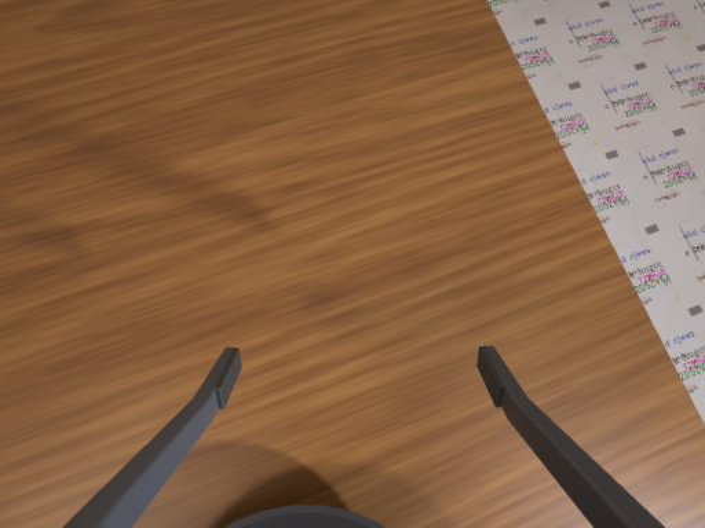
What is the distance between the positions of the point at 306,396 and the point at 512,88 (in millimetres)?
222

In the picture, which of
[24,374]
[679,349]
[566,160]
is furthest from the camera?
[679,349]

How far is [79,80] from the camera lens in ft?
0.734

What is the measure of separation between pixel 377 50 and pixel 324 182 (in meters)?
0.096

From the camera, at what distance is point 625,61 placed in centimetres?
140.8

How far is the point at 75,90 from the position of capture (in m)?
0.222

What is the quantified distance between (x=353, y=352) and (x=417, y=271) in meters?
0.056

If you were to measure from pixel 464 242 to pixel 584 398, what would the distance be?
0.102 meters

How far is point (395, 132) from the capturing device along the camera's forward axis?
23.2cm

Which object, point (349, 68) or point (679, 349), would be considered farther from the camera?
point (679, 349)

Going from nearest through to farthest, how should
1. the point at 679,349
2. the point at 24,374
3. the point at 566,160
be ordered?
the point at 24,374 < the point at 566,160 < the point at 679,349

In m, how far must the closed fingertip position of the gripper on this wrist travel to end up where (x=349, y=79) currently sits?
0.172

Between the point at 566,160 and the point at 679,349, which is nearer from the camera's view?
the point at 566,160

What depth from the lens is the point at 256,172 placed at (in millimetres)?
219

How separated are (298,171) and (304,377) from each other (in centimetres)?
11.3

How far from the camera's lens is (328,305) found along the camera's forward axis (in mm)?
206

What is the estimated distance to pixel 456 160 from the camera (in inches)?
9.09

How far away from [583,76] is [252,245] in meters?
1.597

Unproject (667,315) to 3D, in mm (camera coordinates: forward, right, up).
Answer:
(1201, 969, -159)

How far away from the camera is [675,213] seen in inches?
50.53

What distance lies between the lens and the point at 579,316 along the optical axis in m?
0.215

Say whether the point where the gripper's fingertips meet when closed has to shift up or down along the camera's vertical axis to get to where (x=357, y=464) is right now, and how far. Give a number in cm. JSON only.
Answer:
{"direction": "down", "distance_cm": 6.1}

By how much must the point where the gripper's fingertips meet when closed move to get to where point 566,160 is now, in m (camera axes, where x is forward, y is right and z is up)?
(0.084, 0.127, 0.099)

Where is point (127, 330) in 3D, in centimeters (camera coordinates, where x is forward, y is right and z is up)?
(19.5, -11.3, -3.3)

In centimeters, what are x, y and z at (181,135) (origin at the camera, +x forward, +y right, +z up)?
(22.1, -9.7, 7.3)

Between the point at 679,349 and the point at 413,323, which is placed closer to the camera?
the point at 413,323

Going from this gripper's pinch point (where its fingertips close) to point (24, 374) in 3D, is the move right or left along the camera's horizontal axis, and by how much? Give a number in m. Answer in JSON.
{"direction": "left", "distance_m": 0.160}
